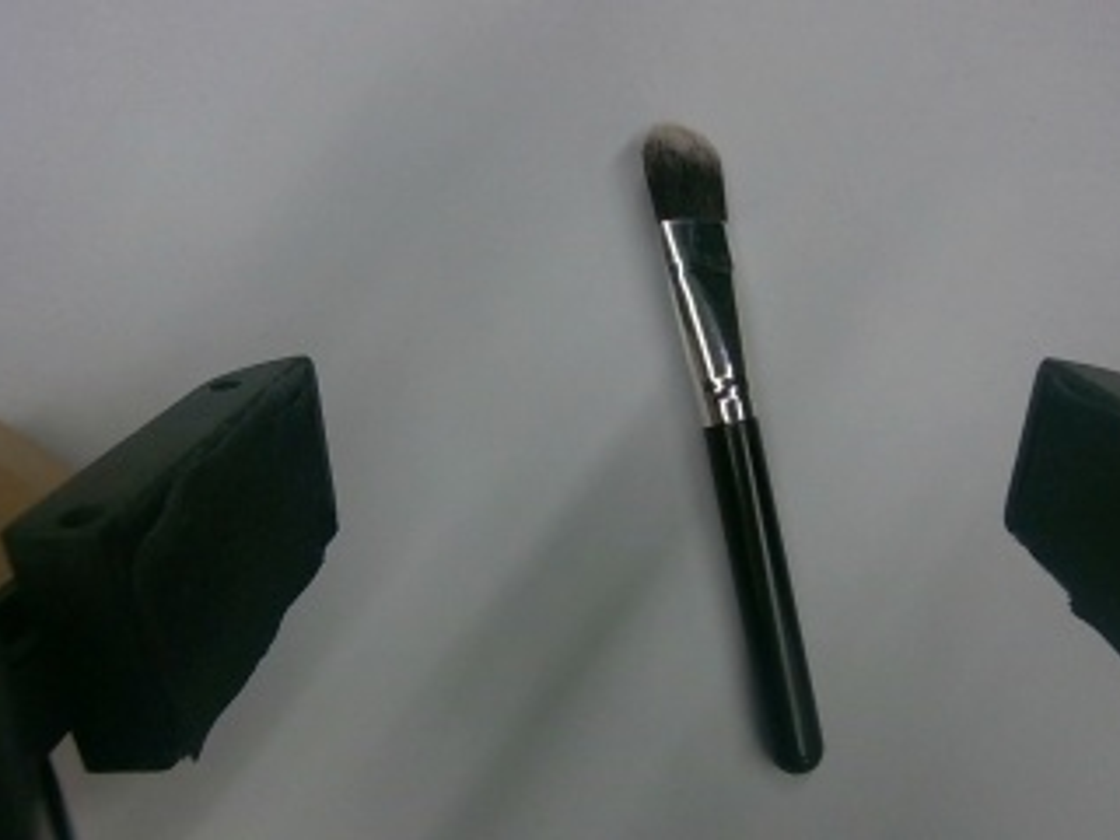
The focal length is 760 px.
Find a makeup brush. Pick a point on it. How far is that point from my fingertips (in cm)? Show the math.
Where the fingertips would meet: pixel (687, 433), depth ≈ 11.2 cm
Makeup brush: pixel (733, 446), depth ≈ 16.4 cm
Forward = object depth − fingertip depth = 16.4 − 11.2 = 5.2 cm
Right of the fingertips ≈ 1.5 cm
Down from the fingertips ≈ 0.4 cm
Distance = √(forward² + right² + down²) = √(5.2² + 1.5² + 0.4²) = 5.4 cm
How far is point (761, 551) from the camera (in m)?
0.16
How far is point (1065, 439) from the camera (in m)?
0.09
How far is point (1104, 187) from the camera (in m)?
0.19
